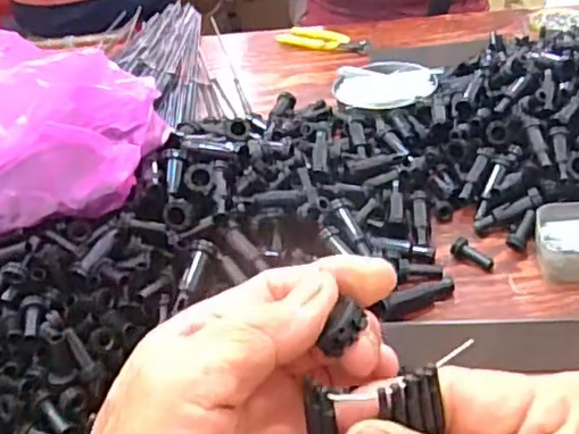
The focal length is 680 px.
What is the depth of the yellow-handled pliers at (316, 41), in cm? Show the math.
Edges: (275, 38), (369, 44)
Physical size parallel to the image plane: about 14.5 cm
Size in pixels = sqrt((369 - 275)^2 + (44 - 38)^2) = 94 px
Distance = focal length * physical size / size in pixels = 680 * 14.5 / 94 = 104.9 cm
